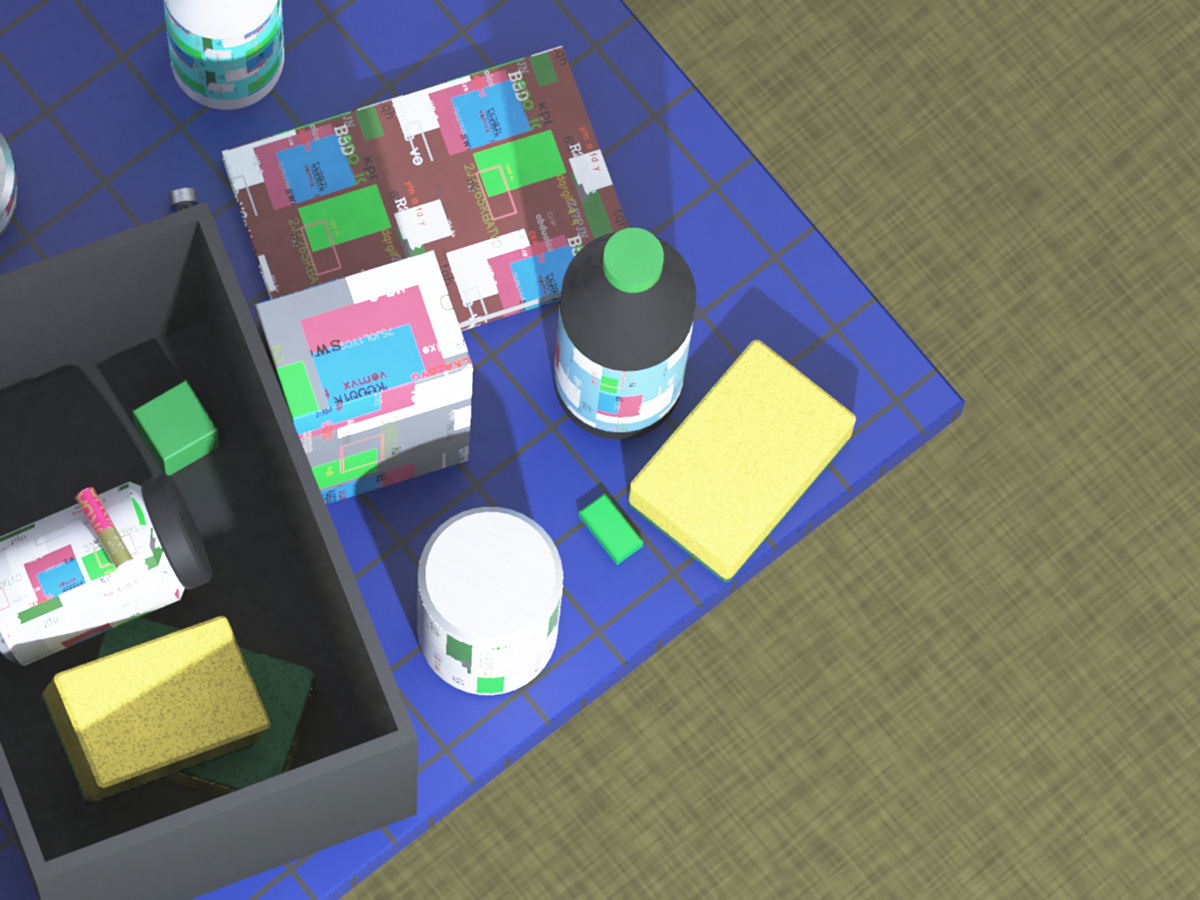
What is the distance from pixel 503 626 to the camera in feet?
9.175

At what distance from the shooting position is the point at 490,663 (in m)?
2.831

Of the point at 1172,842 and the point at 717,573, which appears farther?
the point at 1172,842

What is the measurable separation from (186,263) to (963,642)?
1058mm

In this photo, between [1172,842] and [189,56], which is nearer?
[189,56]

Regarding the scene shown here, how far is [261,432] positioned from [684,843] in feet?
3.016

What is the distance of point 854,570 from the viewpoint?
3.782 m

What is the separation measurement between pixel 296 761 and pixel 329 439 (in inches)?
7.23

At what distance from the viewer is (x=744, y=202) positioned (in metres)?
2.982

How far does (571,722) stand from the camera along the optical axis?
12.286 ft

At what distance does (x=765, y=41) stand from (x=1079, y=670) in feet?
1.651

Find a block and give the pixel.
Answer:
[176,428]

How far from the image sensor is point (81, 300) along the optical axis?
283.9cm

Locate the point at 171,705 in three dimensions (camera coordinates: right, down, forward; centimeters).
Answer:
(-21.8, 13.0, 280.3)

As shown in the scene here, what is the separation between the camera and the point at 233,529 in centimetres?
291.7

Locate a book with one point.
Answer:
(438, 187)

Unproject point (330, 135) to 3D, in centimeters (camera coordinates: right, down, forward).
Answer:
(-14.5, -17.0, 296.9)

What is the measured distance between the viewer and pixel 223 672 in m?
2.817
